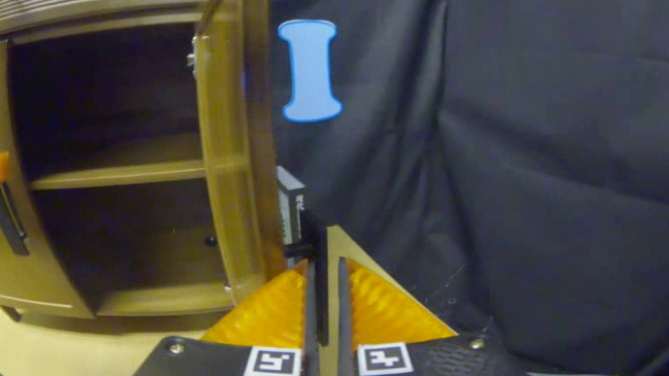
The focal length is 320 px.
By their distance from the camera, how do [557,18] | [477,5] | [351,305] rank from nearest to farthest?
[351,305], [557,18], [477,5]

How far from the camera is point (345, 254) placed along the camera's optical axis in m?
0.74

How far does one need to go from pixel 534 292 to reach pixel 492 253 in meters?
0.19

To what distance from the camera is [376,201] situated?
2.955ft

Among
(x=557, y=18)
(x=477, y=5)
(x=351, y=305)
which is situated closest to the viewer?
(x=351, y=305)

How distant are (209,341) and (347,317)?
0.151 feet

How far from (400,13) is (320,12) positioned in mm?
243

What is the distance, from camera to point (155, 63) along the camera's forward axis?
0.52 m

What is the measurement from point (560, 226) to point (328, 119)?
2.181 ft

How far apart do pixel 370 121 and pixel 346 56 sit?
207 mm

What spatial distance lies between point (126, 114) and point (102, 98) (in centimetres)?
7.1

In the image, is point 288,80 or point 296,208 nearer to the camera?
point 296,208

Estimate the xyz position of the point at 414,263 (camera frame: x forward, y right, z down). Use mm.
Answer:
(1061, 283, 315)

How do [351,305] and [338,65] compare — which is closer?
[351,305]

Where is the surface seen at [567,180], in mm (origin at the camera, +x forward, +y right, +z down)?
(567, 531, 9)

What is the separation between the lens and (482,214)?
799mm

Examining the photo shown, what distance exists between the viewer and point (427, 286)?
105.3cm

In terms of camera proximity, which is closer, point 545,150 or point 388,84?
point 545,150

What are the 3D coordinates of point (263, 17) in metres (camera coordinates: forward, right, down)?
(0.111, -0.030, -0.081)

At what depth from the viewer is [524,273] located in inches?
27.32

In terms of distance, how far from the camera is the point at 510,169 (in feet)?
2.30

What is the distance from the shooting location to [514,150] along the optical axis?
2.238 feet

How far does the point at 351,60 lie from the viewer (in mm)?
749
